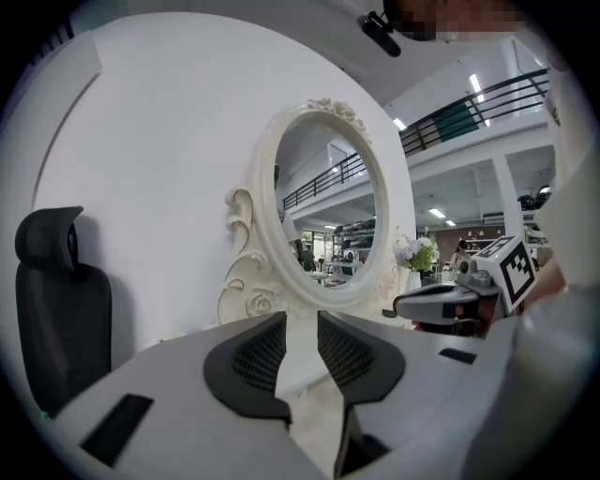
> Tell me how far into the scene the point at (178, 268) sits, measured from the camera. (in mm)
218 mm.
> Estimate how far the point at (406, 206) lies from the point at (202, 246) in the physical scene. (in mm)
914 mm.
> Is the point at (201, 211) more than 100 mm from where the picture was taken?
Yes.
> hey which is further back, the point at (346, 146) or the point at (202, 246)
The point at (346, 146).
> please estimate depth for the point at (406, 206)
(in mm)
672 mm.
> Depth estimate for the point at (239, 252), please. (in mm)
261 mm.
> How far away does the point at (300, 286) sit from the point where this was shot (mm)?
305 mm.
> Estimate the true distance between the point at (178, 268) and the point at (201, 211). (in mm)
118 mm.
